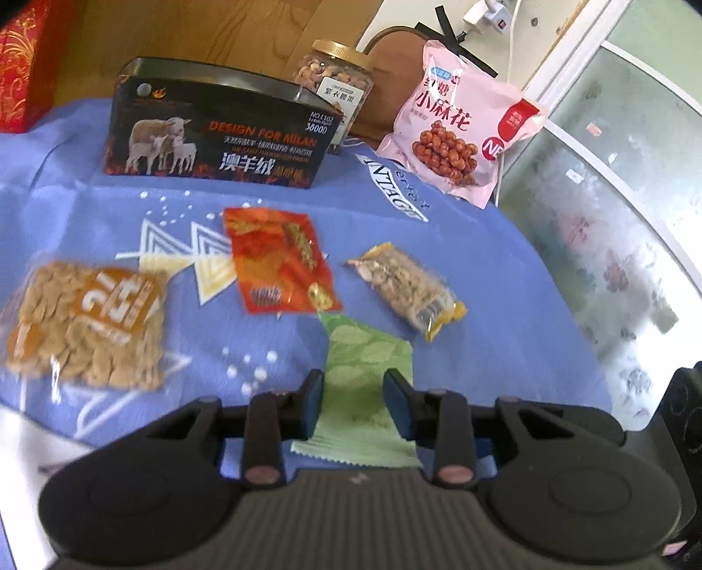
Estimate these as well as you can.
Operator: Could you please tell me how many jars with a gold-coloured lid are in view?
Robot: There is one jar with a gold-coloured lid.
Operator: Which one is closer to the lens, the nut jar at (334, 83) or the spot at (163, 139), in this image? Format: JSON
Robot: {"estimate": "spot at (163, 139)"}
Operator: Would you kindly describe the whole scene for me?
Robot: Several snack packets lie on a table covered with a patterned blue cloth, including a green one near the jaws of a black gripper. Behind them are a black box with a picture of sheep, a jar with a gold-coloured lid and a pink bag. A wooden surface is behind the table, and frosted panels with a floral pattern are on the right.
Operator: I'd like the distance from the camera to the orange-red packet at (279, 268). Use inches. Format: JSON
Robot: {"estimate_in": 8.0}
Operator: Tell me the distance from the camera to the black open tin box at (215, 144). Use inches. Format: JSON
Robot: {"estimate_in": 8.9}
